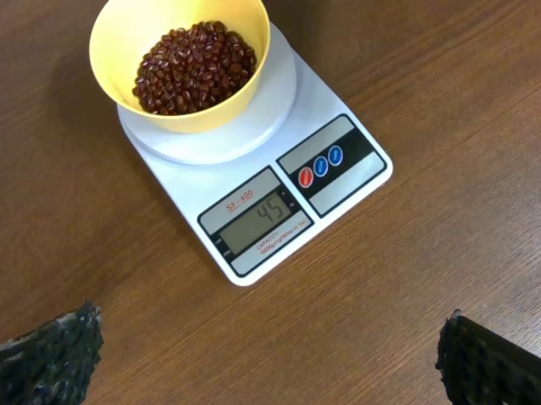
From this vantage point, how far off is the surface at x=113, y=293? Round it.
0.28 m

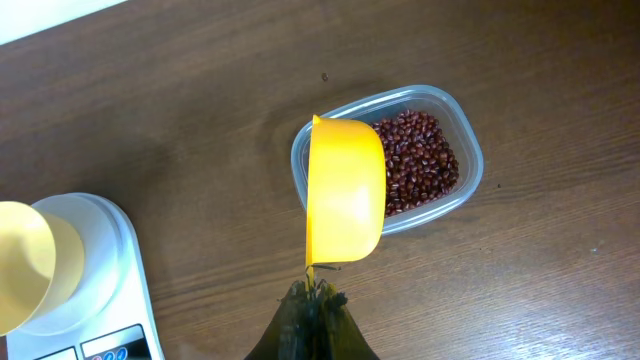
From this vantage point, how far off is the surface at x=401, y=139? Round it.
0.32 m

